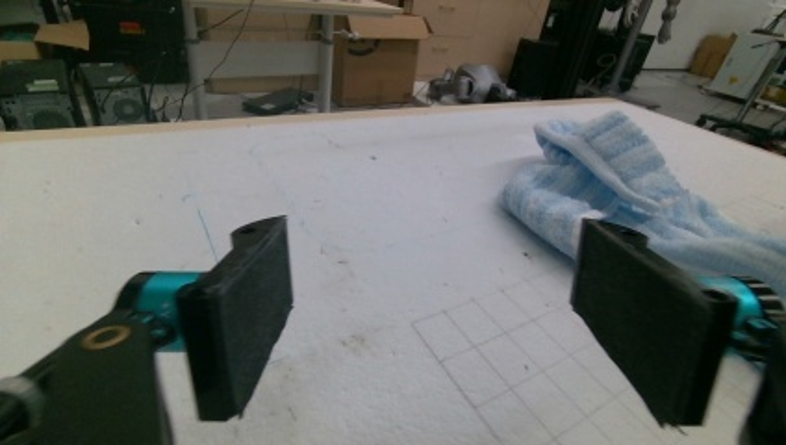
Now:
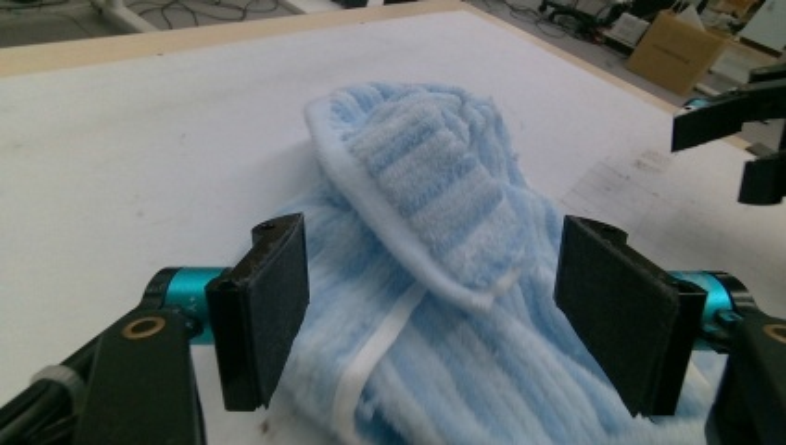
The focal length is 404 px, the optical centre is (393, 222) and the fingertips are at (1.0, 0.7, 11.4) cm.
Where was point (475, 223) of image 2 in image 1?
[648, 170]
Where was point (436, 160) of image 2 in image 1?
[625, 134]
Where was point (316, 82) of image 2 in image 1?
[519, 133]
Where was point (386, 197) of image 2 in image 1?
[596, 151]
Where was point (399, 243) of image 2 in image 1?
[604, 172]
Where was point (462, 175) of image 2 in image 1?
[640, 143]
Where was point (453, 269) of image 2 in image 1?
[635, 189]
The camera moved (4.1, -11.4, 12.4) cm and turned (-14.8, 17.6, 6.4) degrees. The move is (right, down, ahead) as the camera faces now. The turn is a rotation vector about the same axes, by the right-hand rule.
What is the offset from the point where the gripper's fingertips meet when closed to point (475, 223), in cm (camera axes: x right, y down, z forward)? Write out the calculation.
Same point in image 1: (648, 170)
Lens distortion: small
Corrected for the turn = (648, 170) rotated by (14.8, -17.6, -6.4) degrees = (498, 51)
Parallax in y = 51 - 223 = -172 px
Pixels from centre = 51 - 222 = -171 px
Depth = (focal length * move down - pixels from centre * move ahead) / parallax = (404 * (-11.4) - (-171) * 12.4) / (-172) = (-4605.6 - (-2120.4)) / (-172) = -2485.2 / (-172) = 14.4 cm
Right of the camera = (x - centre x) * depth / focal length = (475 - 393) * 14.4 / 404 = 2.9 cm
Down from the camera = (y - centre y) * depth / focal length = (223 - 222) * 14.4 / 404 = 0.0 cm
From the fingertips = (right, down, depth) - fingertips = (2.9, 0.0, 14.4) - (1.0, 0.7, 11.4) = (1.9, -0.7, 3.0) cm
Between the fingers? no
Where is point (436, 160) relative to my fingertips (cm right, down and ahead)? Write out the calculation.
Same point in image 1: (625, 134)
Lens distortion: small
Corrected for the turn = (625, 134) rotated by (14.8, -17.6, -6.4) degrees = (478, 14)
Parallax in y = 14 - 160 = -146 px
Pixels from centre = 14 - 222 = -208 px
Depth = (focal length * move down - pixels from centre * move ahead) / parallax = (404 * (-11.4) - (-208) * 12.4) / (-146) = (-4605.6 - (-2579.2)) / (-146) = -2026.4 / (-146) = 13.9 cm
Right of the camera = (x - centre x) * depth / focal length = (436 - 393) * 13.9 / 404 = 1.5 cm
Down from the camera = (y - centre y) * depth / focal length = (160 - 222) * 13.9 / 404 = -2.1 cm
From the fingertips = (right, down, depth) - fingertips = (1.5, -2.1, 13.9) - (1.0, 0.7, 11.4) = (0.5, -2.8, 2.5) cm
Between the fingers? no
